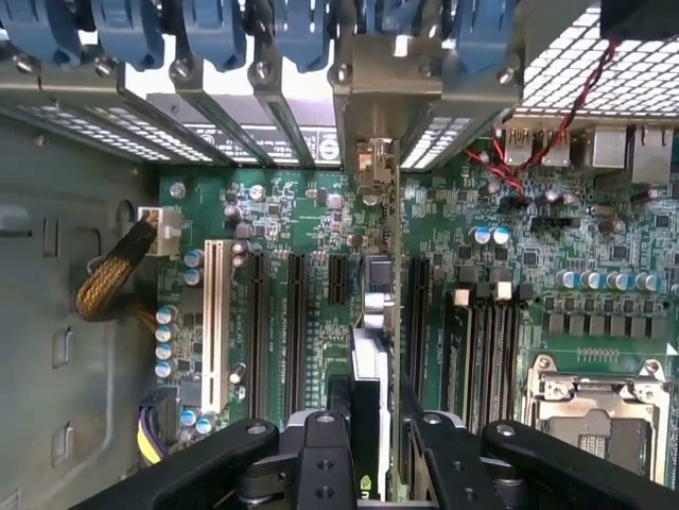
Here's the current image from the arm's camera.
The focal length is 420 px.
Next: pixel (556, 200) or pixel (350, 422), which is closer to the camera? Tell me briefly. Pixel (350, 422) sits closer.
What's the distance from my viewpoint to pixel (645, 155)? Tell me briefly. Approximately 0.182 metres.
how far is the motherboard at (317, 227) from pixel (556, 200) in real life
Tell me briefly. Just about 0.119 metres.
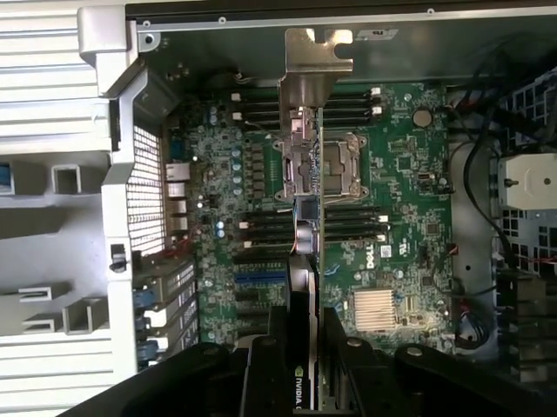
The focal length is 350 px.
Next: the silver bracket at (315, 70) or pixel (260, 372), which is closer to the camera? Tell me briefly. Pixel (260, 372) sits closer.
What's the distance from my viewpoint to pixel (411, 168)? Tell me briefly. Approximately 0.377 metres.
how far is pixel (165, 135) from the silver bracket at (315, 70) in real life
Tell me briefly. Just about 0.266 metres.
